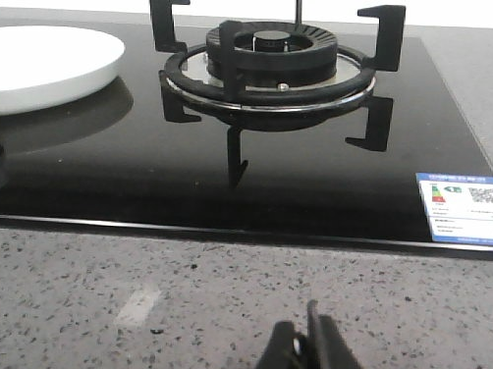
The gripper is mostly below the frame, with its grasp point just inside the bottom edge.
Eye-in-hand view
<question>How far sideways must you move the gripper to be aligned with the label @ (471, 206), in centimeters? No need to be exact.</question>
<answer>9 cm right</answer>
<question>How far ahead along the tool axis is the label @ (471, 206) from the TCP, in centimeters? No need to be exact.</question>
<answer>14 cm</answer>
